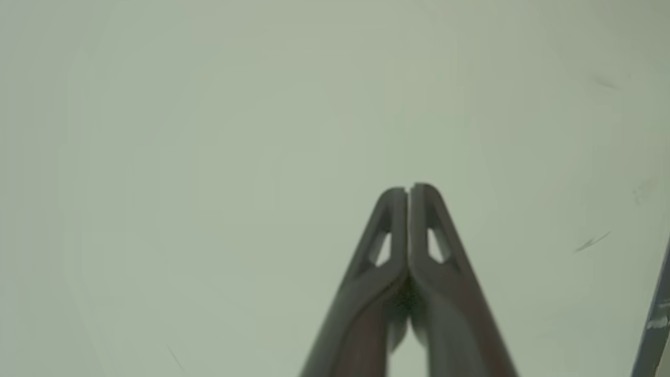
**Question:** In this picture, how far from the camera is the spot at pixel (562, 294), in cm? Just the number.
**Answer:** 76.8

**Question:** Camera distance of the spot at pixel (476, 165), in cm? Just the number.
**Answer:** 62.4

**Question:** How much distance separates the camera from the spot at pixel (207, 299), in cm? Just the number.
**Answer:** 73.4

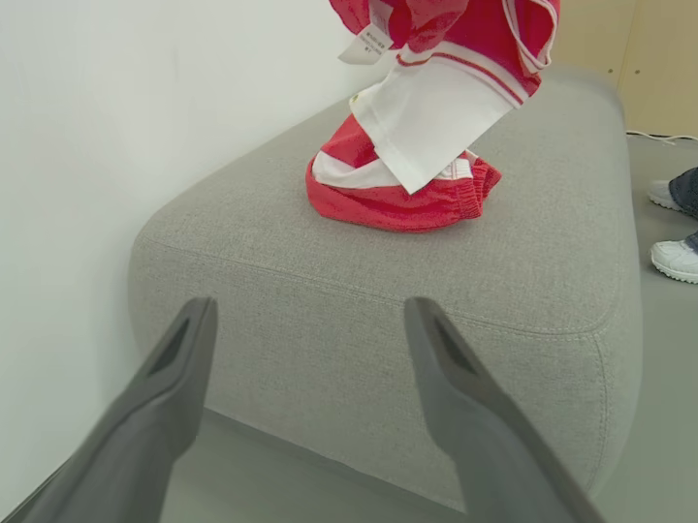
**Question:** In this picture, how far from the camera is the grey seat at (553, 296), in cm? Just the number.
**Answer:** 39.7

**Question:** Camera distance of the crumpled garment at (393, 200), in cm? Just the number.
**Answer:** 43.9

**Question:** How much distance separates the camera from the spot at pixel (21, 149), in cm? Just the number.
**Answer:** 45.1

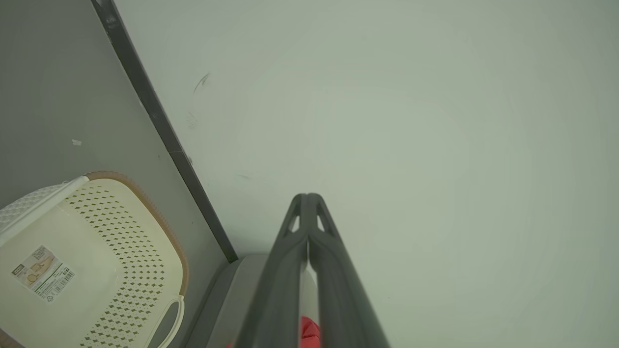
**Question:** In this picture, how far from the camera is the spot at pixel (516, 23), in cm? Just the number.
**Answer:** 33.9

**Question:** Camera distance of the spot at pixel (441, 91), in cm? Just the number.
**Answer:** 40.5

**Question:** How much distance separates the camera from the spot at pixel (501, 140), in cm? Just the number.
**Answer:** 43.0

